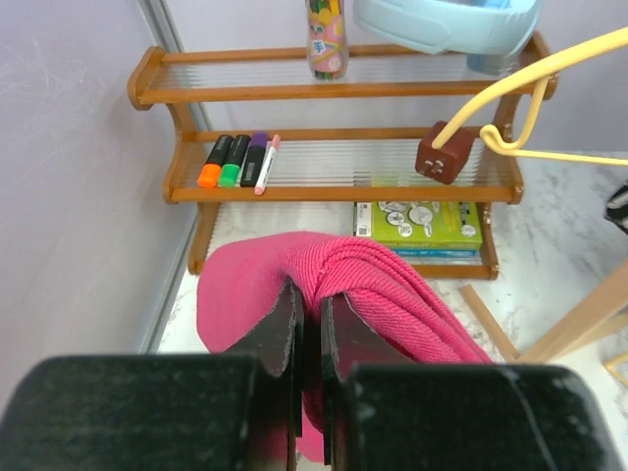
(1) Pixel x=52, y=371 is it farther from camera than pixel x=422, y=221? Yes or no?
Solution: No
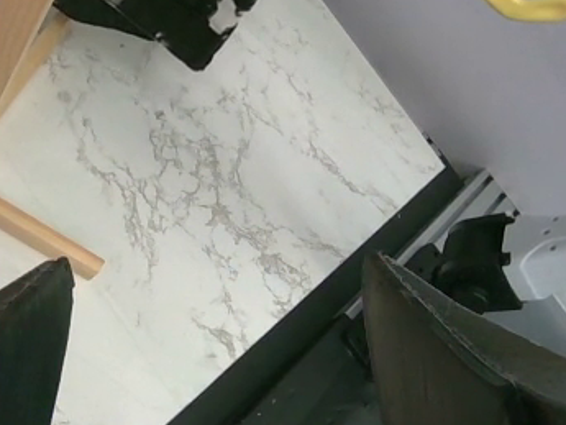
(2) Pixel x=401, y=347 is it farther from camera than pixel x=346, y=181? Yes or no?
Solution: No
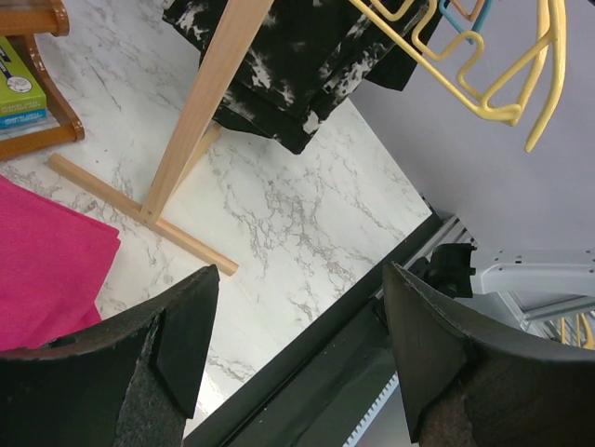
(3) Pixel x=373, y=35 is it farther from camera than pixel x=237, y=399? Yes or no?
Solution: No
